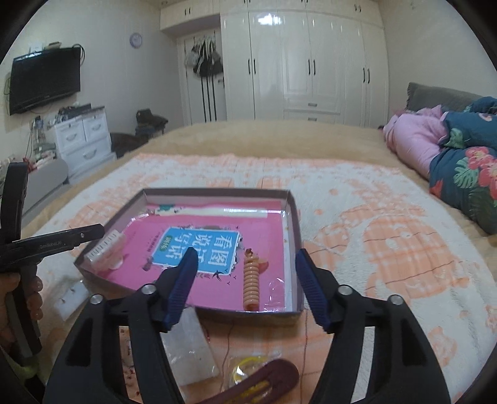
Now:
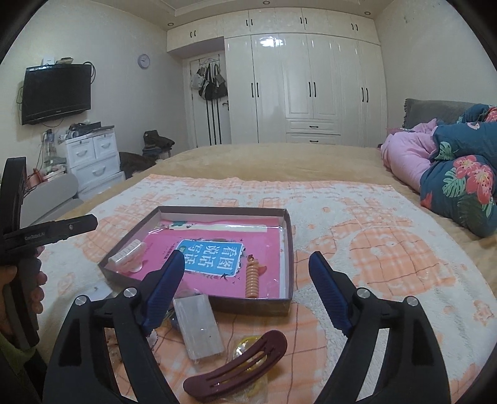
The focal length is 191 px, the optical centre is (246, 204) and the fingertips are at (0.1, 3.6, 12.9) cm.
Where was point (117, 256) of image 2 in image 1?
[94, 252]
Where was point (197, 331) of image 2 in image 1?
[184, 353]
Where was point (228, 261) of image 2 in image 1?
[222, 254]
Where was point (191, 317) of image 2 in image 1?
[176, 337]
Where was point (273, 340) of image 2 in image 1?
[281, 372]
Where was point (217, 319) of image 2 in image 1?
[209, 333]
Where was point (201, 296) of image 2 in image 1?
[187, 310]
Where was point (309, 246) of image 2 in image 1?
[317, 237]
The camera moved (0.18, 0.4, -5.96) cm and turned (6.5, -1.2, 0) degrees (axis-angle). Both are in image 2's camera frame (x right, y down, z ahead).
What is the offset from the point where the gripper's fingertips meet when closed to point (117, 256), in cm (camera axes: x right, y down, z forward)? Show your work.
Match in image 1: (94, 252)
Lens distortion: too large to triangulate
Depth by eye ≈ 25.7 cm
Right of the camera ≈ -21.5 cm
Down from the camera ≈ 8.7 cm
From the fingertips = (right, down, depth) − fingertips = (-21.5, 8.7, 25.7) − (0.1, 3.6, 12.9) = (-21.6, 5.1, 12.8) cm
Between the fingers? no
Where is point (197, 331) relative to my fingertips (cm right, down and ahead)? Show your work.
Match in image 1: (184, 353)
Lens distortion: too large to triangulate
Depth by eye ≈ 16.0 cm
Right of the camera ≈ -5.1 cm
Down from the camera ≈ 13.0 cm
From the fingertips = (right, down, depth) − fingertips = (-5.1, 13.0, 16.0) − (0.1, 3.6, 12.9) = (-5.2, 9.4, 3.1) cm
Between the fingers? no
